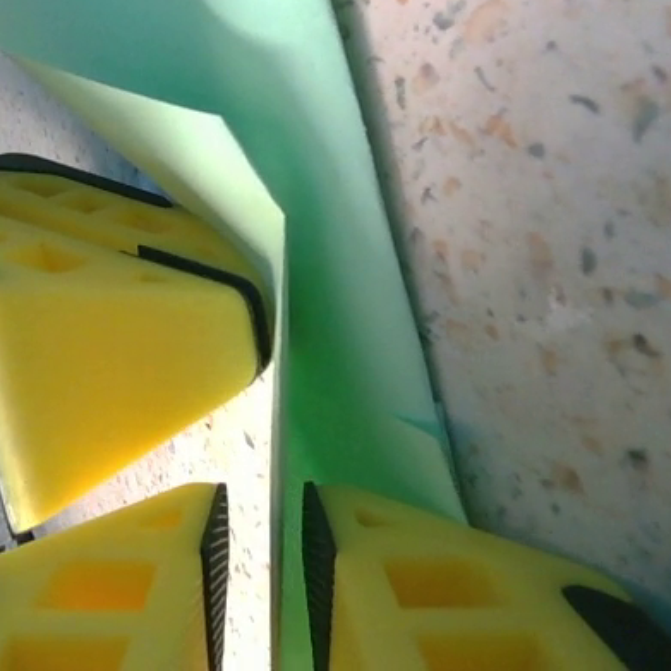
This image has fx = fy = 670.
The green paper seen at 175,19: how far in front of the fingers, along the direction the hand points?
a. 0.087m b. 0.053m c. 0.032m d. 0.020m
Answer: b.
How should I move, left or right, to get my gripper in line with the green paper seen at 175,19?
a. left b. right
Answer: a.
